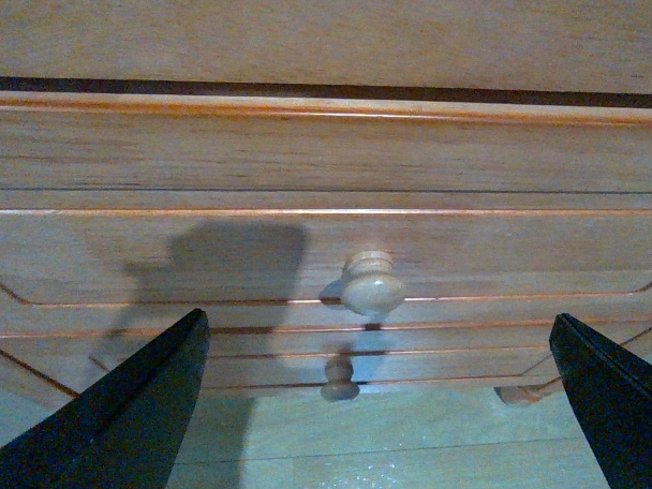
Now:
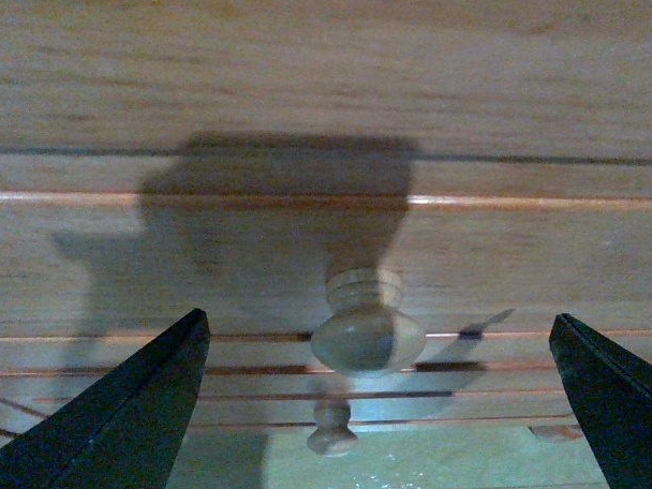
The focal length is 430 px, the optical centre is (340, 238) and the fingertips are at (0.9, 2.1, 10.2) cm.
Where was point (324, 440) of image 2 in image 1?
[334, 388]
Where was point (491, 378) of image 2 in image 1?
[460, 336]
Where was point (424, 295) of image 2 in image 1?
[406, 268]
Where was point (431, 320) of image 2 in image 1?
[412, 286]
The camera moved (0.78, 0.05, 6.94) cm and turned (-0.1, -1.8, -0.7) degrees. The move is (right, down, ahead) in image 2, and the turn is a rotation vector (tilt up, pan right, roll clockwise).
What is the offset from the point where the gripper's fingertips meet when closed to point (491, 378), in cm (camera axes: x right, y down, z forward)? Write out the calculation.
Same point in image 1: (460, 336)
Lens distortion: small
With the camera's turn undone = (460, 336) rotated by (0.1, 1.8, 0.7) degrees = (473, 338)
Shift in y = 338 - 378 = -40 px
Pixels from centre = 338 - 238 = 100 px
Depth = (focal length · move down - pixels from centre · move ahead) / shift = (430 · 0.05 - 100 · 6.94) / (-40) = (21.5 - 694) / (-40) = -672.5 / (-40) = 16.8 cm
Right of the camera = (x - centre x) · depth / focal length = (491 - 340) · 16.8 / 430 = 5.9 cm
Down from the camera = (y - centre y) · depth / focal length = (378 - 238) · 16.8 / 430 = 5.5 cm
Offset = (right, down, depth) - fingertips = (5.9, 5.5, 16.8) - (0.9, 2.1, 10.2) = (5.0, 3.4, 6.6) cm
Would the fingertips close on that exact spot? no
